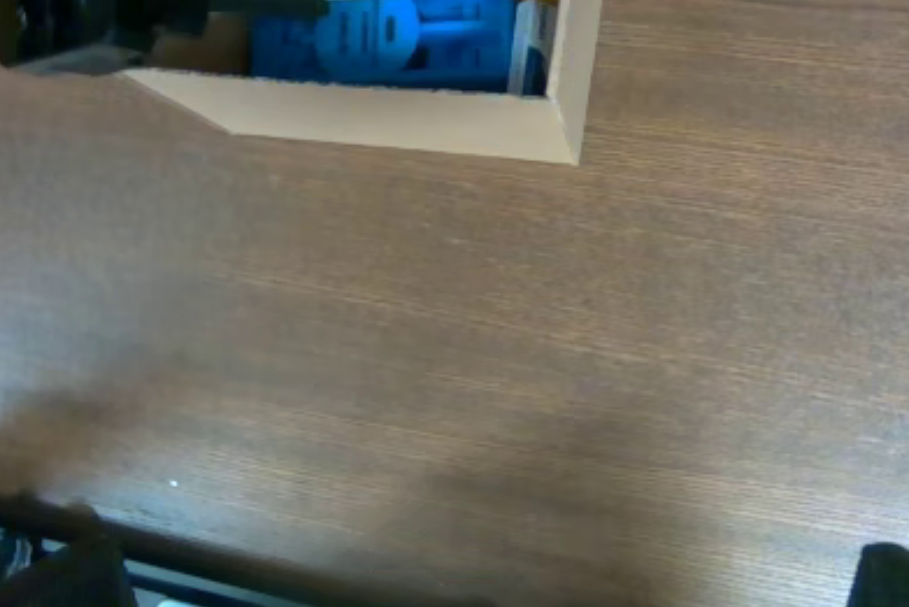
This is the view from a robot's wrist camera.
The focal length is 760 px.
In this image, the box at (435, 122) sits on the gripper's left.
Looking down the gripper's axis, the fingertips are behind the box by 262 mm.
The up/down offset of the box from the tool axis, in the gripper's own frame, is 4 mm up.
